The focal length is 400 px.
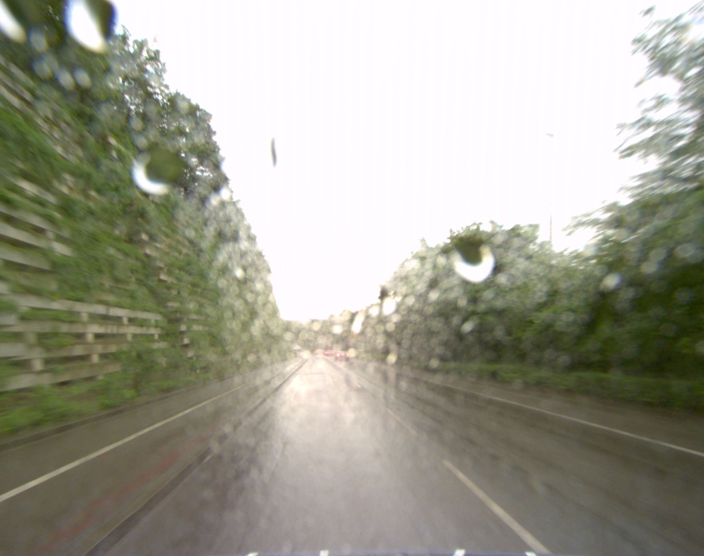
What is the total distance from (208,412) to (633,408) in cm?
938

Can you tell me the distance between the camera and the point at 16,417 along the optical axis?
630 centimetres

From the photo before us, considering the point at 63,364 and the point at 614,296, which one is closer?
the point at 63,364

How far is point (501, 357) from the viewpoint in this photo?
17435 millimetres

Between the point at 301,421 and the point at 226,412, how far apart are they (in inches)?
84.8

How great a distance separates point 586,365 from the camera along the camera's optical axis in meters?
12.5

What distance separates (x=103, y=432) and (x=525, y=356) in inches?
562

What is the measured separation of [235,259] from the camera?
4847 centimetres

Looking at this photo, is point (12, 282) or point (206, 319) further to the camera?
point (206, 319)

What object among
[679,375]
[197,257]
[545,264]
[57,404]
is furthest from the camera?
[197,257]

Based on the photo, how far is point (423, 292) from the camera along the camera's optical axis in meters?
23.5

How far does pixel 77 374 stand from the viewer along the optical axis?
9.53 meters

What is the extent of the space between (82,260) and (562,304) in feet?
50.2

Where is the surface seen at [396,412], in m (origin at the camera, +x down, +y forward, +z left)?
(3.29, 9.48, -1.08)

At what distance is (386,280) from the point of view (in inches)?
1442

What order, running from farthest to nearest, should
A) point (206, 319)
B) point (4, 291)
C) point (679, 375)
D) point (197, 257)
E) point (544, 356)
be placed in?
point (197, 257) > point (206, 319) > point (544, 356) > point (679, 375) > point (4, 291)

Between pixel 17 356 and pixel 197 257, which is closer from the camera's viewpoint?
pixel 17 356

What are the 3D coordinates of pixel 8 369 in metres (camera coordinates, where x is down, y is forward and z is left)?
(1.91, 7.86, 7.32)

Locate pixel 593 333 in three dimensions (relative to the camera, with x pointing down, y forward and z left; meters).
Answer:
(1.70, 12.12, -7.01)

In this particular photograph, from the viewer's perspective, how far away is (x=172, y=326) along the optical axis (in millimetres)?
16825

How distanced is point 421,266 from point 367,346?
1440 inches

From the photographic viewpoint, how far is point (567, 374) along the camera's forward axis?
1214 cm

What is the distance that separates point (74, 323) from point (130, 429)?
4.77m
